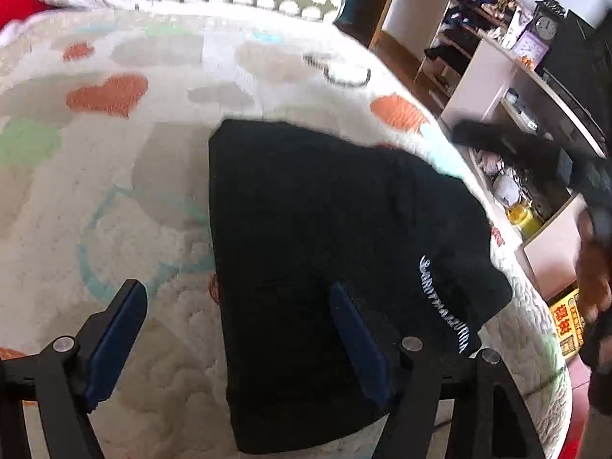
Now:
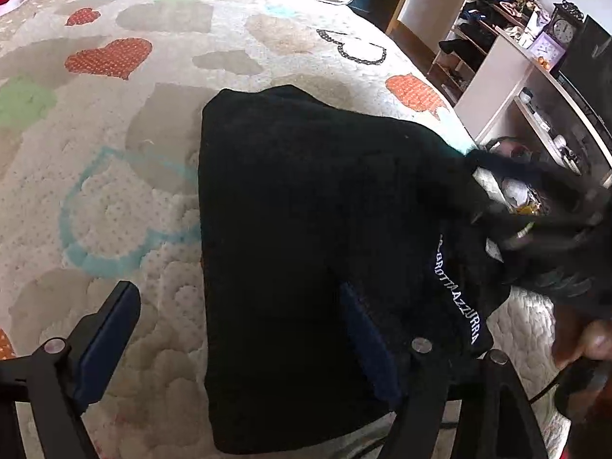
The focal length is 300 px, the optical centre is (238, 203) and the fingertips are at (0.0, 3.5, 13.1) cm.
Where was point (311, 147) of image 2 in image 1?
[306, 175]
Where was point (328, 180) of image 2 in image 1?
[323, 205]
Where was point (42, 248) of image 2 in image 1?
[64, 283]
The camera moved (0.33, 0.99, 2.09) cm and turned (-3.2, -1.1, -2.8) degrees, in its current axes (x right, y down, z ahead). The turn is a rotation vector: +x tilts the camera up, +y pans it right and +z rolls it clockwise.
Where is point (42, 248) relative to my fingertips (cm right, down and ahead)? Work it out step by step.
In image 1: (64, 283)
Lens distortion: too large to triangulate
Depth by eye ≈ 13.8 cm
Right of the camera ≈ -10.8 cm
Down from the camera ≈ 2.5 cm
Offset = (right, down, depth) − fingertips = (-10.8, 2.5, 13.8) − (0.0, 3.5, 13.1) = (-10.8, -1.0, 0.7) cm
Between the fingers? no
